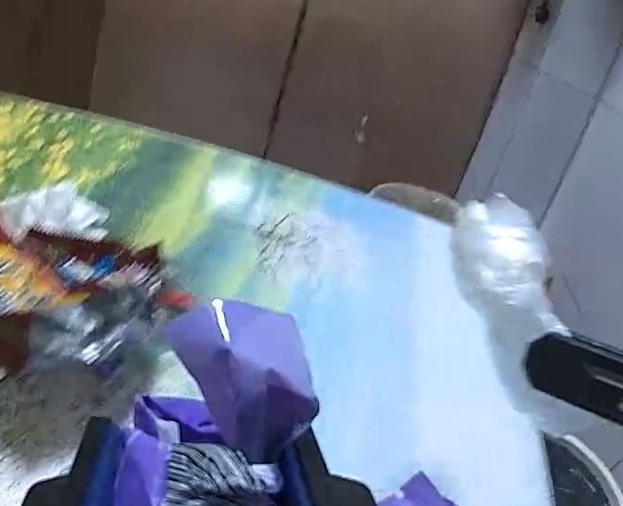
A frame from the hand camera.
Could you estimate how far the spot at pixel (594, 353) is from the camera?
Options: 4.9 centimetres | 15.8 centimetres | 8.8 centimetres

15.8 centimetres

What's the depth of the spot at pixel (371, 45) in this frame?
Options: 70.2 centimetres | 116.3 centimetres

116.3 centimetres

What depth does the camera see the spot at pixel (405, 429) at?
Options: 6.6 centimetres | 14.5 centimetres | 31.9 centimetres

31.9 centimetres

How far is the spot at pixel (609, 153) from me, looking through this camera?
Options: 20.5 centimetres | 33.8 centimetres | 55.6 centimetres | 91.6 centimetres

91.6 centimetres

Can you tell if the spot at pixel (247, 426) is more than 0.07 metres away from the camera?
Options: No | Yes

Yes

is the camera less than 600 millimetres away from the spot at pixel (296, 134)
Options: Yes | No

No

